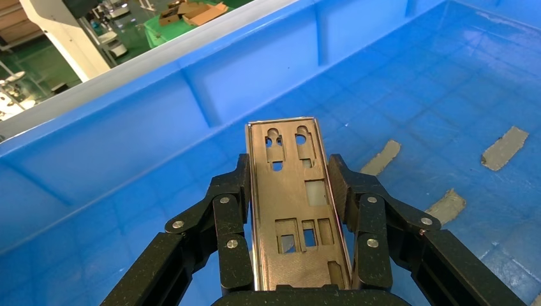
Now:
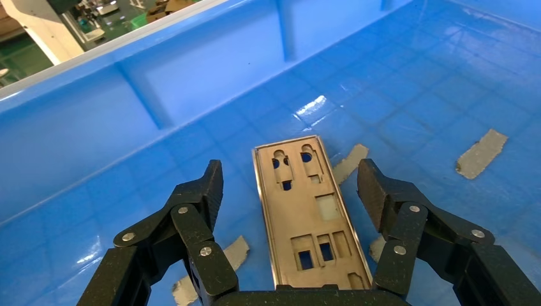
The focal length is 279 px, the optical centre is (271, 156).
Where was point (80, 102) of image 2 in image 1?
[149, 103]
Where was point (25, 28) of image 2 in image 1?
[45, 32]
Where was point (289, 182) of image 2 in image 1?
moved
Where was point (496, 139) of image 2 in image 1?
[517, 135]
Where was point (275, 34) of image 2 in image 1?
[312, 41]
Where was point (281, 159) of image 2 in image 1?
moved
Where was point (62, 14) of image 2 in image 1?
[79, 19]
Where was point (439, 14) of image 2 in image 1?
[460, 19]
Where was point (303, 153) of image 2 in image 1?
moved
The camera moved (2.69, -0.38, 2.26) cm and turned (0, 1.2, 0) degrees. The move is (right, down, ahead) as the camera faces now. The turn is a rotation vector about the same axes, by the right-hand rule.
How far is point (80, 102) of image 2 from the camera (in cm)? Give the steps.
Match in image 1: (149, 103)
Lens distortion: small
With the camera's turn undone = (149, 103) rotated by (0, -1.2, 0) degrees = (142, 102)
Parallax in x = 142 - 80 = 62 px
Pixels from centre = 142 - 271 = -129 px
Depth = (focal length · move right - pixels from centre · move ahead) / parallax = (279 · 2.69 - (-129) · 2.26) / 62 = (750.51 - (-291.54)) / 62 = 1042.05 / 62 = 16.8 cm
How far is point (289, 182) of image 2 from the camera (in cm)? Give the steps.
Match in image 1: it moved, so can't triangulate
Estimated depth ≈ 16.8 cm
